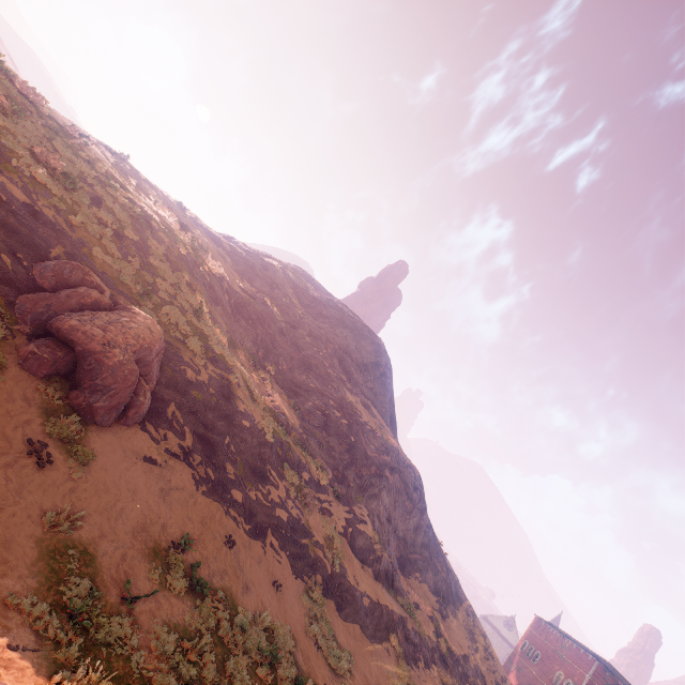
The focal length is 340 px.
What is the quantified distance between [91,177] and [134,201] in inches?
112

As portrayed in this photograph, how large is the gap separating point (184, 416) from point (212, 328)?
8474 mm

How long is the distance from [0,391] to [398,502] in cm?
2902

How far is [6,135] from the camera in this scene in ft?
43.4

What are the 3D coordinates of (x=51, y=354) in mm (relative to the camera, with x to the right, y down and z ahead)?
(-8186, 347, 9648)

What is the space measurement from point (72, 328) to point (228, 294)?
18.1 m

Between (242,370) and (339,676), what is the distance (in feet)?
47.4

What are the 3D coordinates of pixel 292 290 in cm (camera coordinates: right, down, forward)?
(-645, -673, 4441)

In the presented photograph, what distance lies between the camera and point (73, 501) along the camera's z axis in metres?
7.83

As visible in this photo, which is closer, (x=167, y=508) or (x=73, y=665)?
(x=73, y=665)

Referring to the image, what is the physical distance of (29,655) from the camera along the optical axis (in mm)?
4531

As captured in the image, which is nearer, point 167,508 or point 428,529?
point 167,508

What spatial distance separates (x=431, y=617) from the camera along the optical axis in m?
25.0

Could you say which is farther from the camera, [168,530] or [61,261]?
[61,261]

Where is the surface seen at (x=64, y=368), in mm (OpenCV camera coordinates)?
(-8103, 765, 9992)

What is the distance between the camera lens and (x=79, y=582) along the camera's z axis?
6422 mm

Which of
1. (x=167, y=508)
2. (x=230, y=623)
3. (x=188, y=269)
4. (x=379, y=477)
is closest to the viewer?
(x=230, y=623)

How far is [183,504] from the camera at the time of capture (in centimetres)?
1123

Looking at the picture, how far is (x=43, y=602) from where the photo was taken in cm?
554

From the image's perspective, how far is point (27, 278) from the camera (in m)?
10.6

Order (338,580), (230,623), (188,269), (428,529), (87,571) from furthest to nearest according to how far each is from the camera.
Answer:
(428,529) → (188,269) → (338,580) → (230,623) → (87,571)

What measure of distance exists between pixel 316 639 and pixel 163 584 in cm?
748

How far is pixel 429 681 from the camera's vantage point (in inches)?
755
